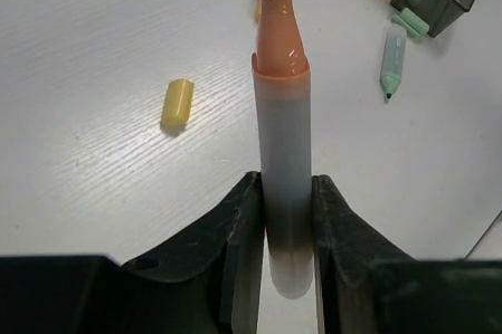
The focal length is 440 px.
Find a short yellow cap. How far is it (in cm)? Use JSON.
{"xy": [177, 101], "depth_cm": 37.4}
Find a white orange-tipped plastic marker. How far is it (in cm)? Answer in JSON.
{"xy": [282, 69], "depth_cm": 10.5}
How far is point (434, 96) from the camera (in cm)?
52.0
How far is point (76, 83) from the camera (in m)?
0.363
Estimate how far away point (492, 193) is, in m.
0.499
